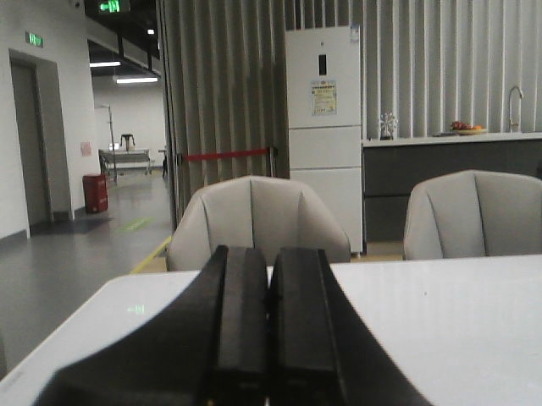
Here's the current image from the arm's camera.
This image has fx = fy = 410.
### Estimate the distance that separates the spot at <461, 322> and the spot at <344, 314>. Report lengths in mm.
621

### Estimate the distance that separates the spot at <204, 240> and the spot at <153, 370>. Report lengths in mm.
1088

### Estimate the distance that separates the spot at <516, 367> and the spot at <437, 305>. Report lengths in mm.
187

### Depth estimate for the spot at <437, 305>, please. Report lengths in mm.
685

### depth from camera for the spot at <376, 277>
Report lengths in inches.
32.5

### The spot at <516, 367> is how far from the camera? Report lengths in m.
0.500

